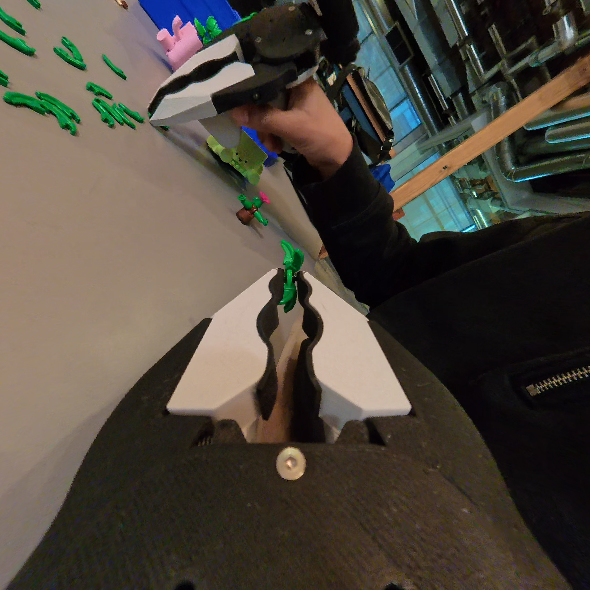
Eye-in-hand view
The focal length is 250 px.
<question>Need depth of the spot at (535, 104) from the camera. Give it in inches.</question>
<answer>Depth: 83.2 in.</answer>
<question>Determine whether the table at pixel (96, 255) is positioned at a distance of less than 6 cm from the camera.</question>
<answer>no</answer>
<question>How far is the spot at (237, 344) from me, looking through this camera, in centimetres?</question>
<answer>About 8.3 cm.</answer>
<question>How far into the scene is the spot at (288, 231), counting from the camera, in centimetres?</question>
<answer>38.8 cm.</answer>
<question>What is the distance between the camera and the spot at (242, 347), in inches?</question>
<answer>Approximately 3.2 in.</answer>
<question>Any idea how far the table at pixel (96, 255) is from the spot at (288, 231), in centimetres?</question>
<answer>Somewhere around 29.2 cm.</answer>
